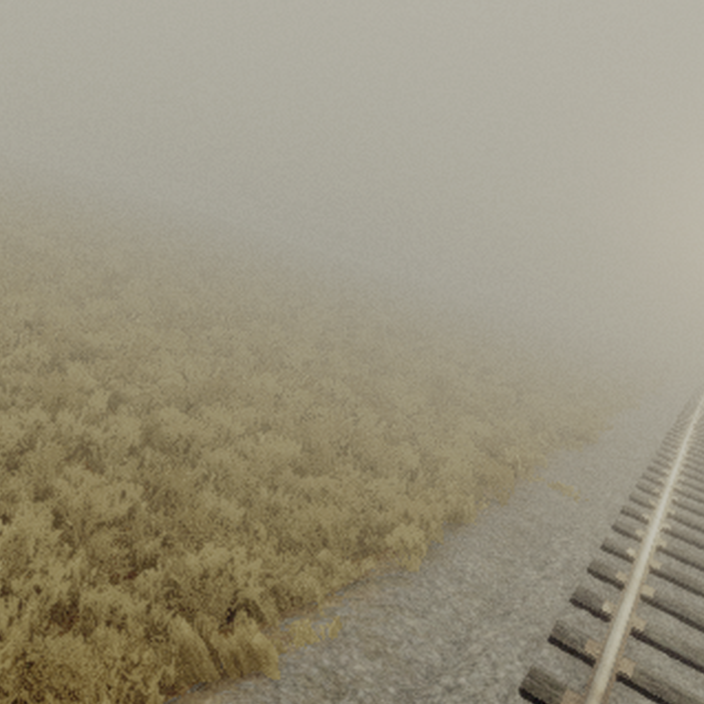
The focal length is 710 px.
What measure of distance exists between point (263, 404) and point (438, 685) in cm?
632

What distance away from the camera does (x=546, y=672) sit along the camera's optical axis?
640 centimetres

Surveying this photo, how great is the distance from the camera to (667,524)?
38.6 ft

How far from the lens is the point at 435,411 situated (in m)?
16.6

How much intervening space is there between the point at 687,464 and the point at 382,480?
33.1 ft

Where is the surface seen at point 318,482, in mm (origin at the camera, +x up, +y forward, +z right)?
(-1495, 8956, -443)

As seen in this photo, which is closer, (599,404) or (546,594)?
(546,594)

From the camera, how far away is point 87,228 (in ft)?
90.5

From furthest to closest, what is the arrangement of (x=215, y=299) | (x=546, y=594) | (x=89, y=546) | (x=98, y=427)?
(x=215, y=299) → (x=98, y=427) → (x=546, y=594) → (x=89, y=546)

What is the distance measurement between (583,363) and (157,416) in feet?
105

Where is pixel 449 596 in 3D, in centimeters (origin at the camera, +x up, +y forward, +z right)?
(-226, 738, 88)

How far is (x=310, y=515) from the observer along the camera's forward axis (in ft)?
26.2

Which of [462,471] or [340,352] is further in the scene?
[340,352]

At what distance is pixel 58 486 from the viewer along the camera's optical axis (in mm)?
6525

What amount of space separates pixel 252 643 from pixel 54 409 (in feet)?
15.5

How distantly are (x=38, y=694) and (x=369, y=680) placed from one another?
2.29 m

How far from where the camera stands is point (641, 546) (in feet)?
33.5

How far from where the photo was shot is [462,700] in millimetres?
5634

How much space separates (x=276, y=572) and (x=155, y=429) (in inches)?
122

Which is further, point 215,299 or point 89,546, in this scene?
point 215,299

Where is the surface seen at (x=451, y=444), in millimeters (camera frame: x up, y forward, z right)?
(-1495, 13012, 1673)

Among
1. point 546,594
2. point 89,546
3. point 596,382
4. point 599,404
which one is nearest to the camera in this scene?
point 89,546
